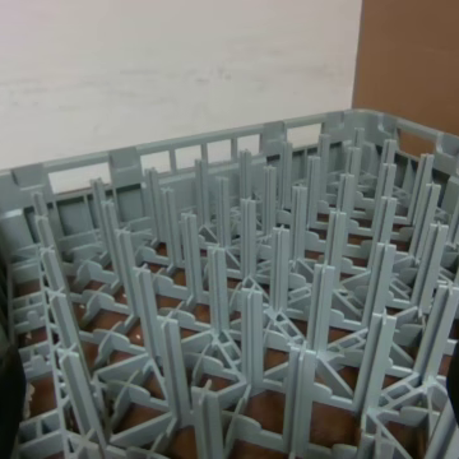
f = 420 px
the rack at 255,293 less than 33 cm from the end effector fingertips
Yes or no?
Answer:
yes
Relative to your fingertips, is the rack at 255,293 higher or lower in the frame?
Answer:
higher
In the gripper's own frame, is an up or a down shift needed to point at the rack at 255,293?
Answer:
down
